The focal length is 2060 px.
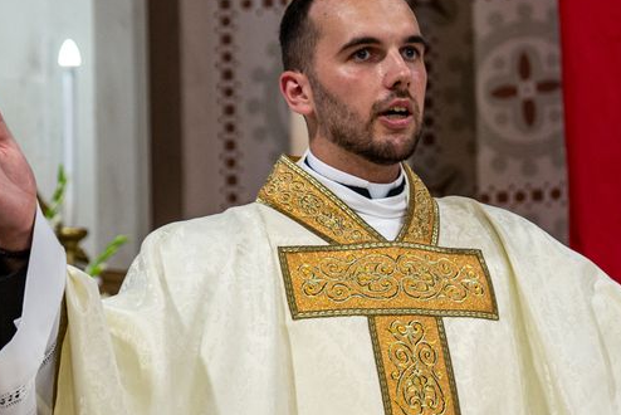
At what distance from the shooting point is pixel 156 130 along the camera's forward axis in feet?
27.1

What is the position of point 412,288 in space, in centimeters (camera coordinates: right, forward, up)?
(19, 387, -15)

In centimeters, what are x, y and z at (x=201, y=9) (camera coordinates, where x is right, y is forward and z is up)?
(-44, 834, 80)

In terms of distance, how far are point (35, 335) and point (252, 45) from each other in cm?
501

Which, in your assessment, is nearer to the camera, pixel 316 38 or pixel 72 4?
pixel 316 38

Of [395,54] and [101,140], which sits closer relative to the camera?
[395,54]

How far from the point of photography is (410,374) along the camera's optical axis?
3.78m

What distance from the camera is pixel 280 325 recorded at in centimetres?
377

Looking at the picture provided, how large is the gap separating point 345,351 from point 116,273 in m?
3.36

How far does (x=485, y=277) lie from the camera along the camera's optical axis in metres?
3.92

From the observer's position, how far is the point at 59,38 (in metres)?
7.24

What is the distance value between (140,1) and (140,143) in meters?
0.52

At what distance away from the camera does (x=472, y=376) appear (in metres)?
3.79

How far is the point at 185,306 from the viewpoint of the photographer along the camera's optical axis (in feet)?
12.1

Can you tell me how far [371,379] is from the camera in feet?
12.4

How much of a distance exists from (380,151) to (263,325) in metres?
0.43

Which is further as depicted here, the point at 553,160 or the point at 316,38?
the point at 553,160

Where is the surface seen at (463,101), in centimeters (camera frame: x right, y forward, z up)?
(61, 820, 42)

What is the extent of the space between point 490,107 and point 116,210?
67.6 inches

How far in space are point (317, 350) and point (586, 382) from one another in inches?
19.6

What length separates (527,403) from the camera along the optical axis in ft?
12.6
